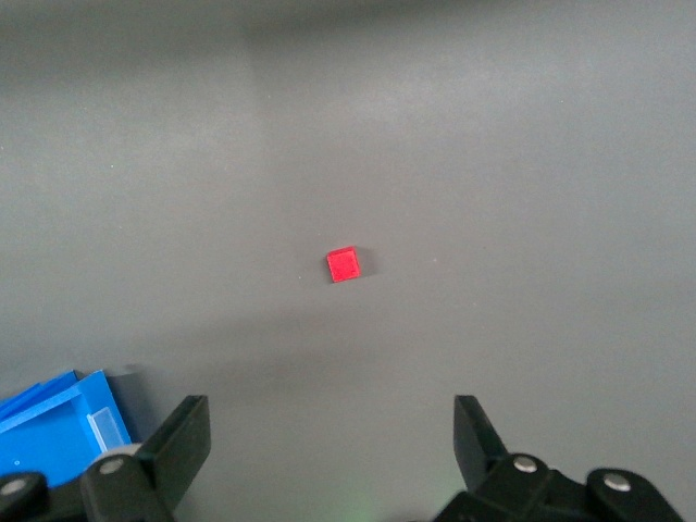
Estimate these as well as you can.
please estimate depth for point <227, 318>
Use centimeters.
Its depth is about 60.7 cm.

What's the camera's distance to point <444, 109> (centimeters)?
Close to 54.7 cm.

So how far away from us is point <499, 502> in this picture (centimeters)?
Around 9.1 cm.

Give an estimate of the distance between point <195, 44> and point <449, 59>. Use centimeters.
I'd say 32.5 cm.

